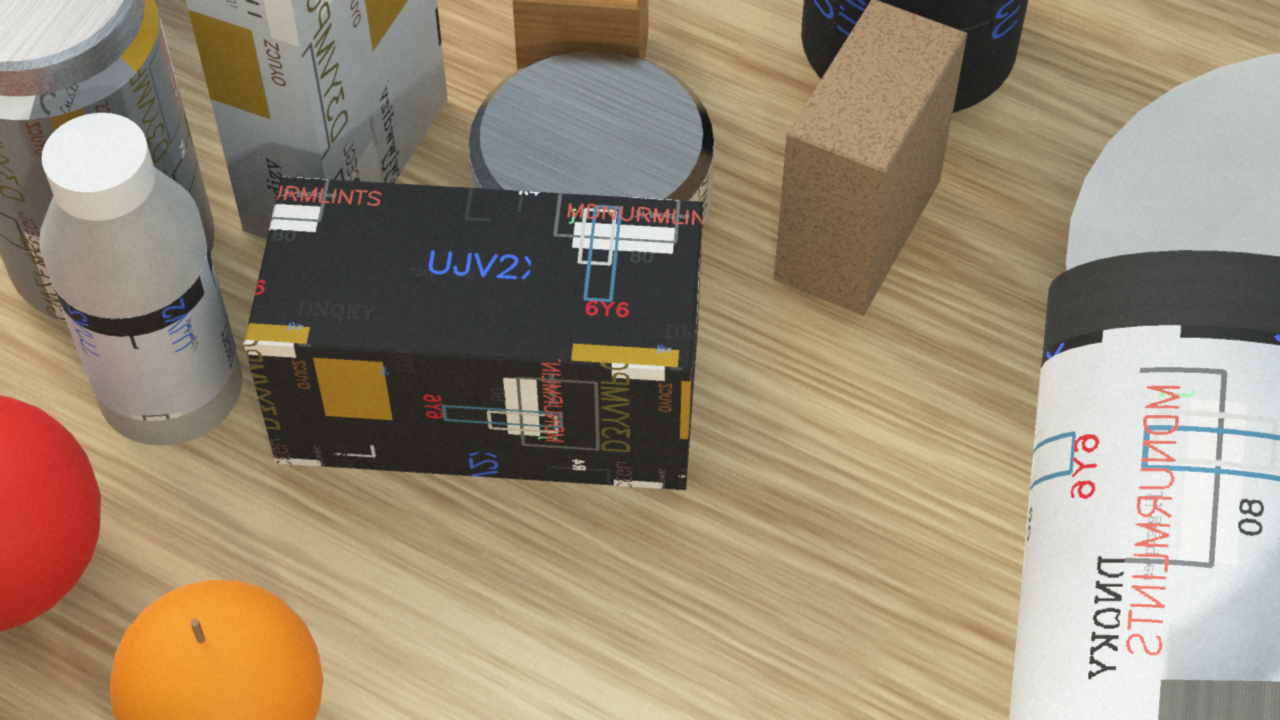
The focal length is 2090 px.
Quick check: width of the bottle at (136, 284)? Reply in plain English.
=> Approximately 4.7 centimeters.
